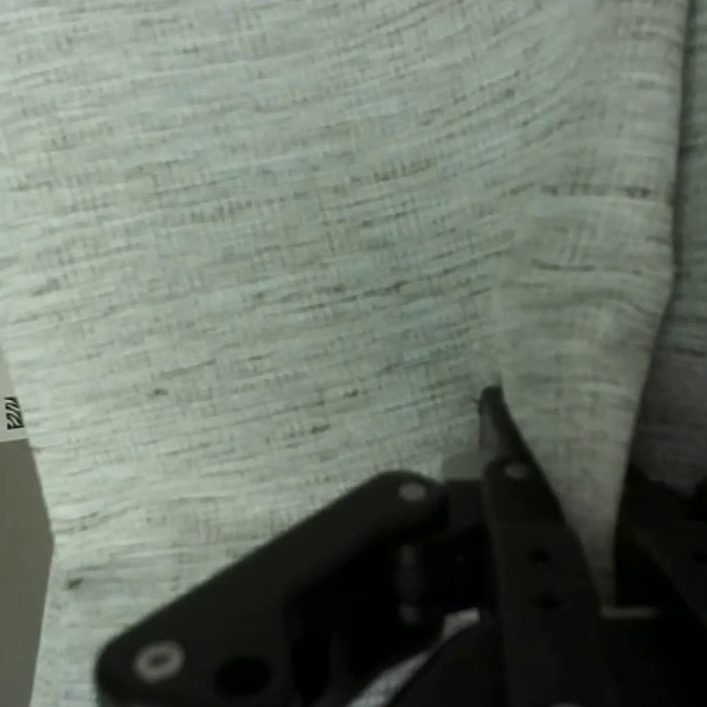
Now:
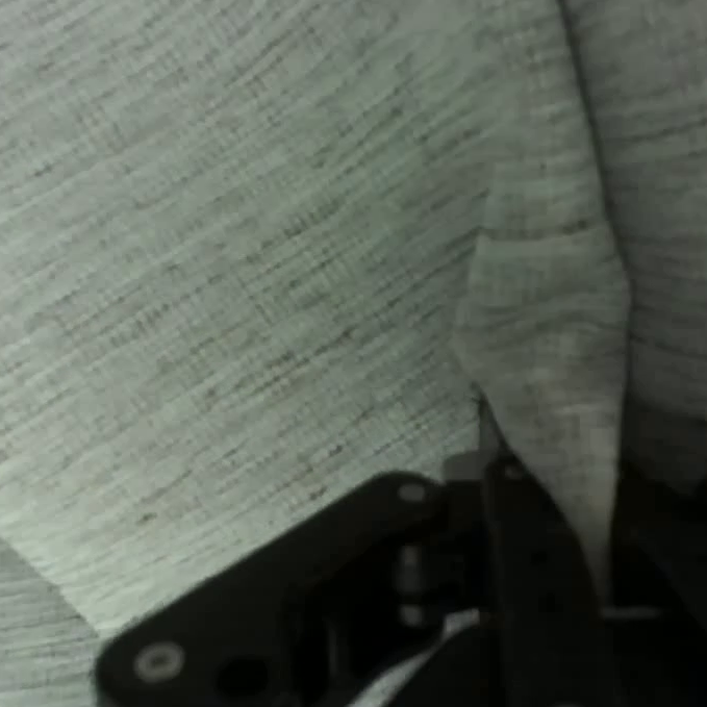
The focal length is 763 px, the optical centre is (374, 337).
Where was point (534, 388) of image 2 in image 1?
moved
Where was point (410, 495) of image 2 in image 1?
on the gripper
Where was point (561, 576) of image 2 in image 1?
on the gripper
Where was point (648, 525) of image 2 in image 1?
on the gripper
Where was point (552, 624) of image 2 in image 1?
on the gripper
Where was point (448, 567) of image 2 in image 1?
on the gripper
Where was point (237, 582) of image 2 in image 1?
on the gripper
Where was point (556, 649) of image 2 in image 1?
on the gripper
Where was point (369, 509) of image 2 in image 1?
on the gripper
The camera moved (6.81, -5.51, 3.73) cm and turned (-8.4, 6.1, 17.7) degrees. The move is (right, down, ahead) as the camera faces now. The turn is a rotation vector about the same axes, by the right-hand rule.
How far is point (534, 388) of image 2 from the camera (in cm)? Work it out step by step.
Same point in image 1: it moved, so can't triangulate
Depth ≈ 13.2 cm
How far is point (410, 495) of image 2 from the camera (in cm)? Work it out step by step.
Same point in image 1: it moves with the camera, so can't triangulate
Depth ≈ 11.9 cm
